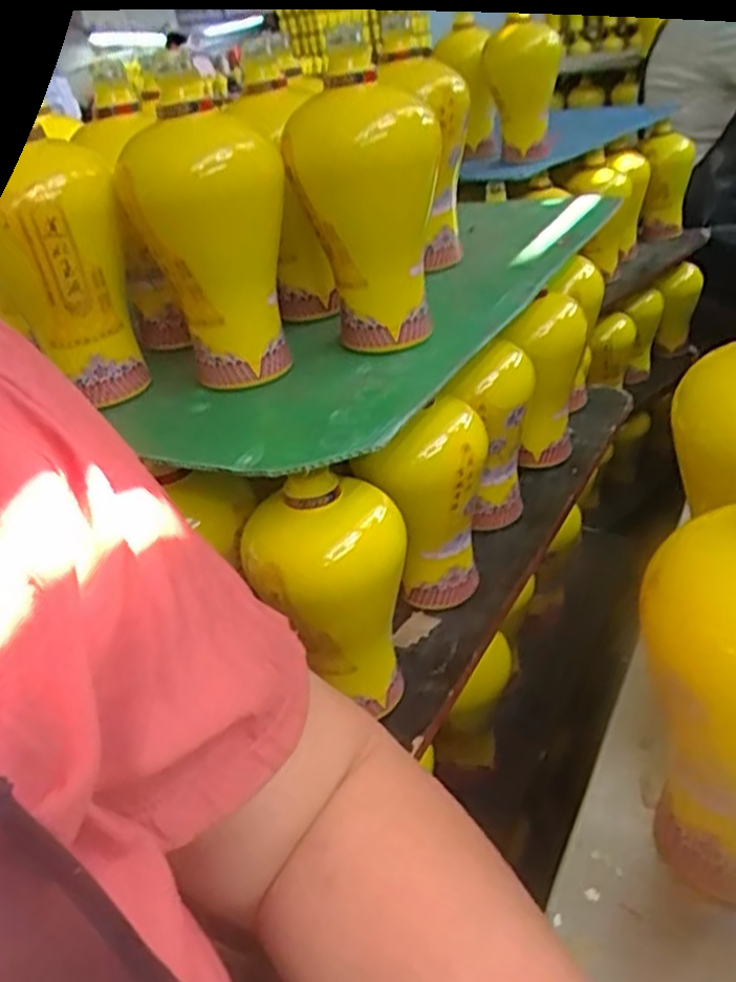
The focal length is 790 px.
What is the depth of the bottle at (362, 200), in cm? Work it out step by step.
Edges: (360, 47), (360, 353)
Real size ≈ 20.8 cm
Apparent size = 353 − 47 = 306 px
Distance = focal length × real size ÷ apparent size = 790 × 20.8 ÷ 306 = 53.7 cm
